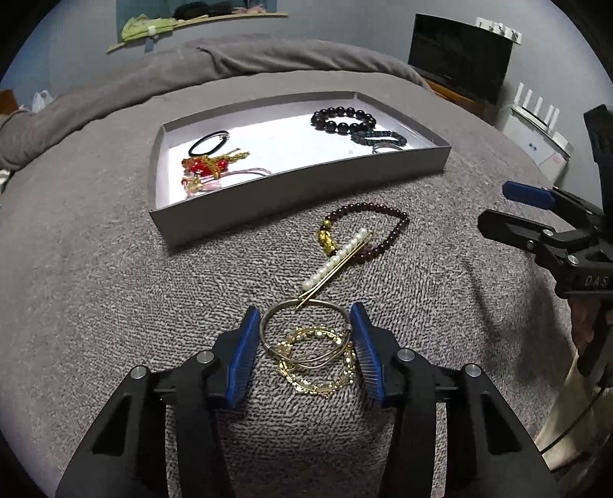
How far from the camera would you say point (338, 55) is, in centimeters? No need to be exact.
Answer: 56
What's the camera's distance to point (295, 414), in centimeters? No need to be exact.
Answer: 9
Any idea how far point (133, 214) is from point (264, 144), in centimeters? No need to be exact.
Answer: 16
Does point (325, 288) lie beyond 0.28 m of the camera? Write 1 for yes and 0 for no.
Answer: 0
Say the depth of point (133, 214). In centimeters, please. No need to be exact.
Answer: 17
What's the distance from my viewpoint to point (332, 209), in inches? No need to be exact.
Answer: 7
